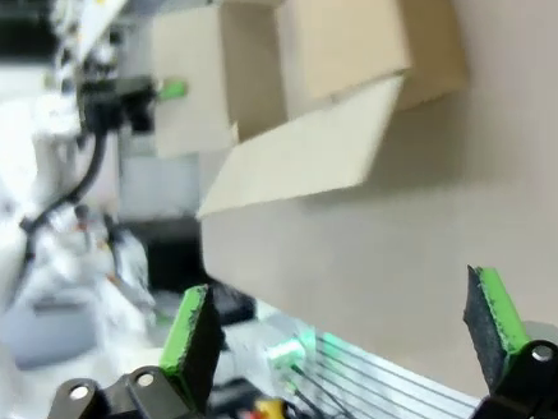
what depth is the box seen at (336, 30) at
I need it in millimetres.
430 mm.
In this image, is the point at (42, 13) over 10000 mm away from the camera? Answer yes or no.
No.
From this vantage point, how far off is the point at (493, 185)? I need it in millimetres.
431 mm.
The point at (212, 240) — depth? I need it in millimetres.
1016 mm.
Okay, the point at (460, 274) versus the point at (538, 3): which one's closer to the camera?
The point at (538, 3).
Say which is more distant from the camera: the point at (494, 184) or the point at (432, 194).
The point at (432, 194).
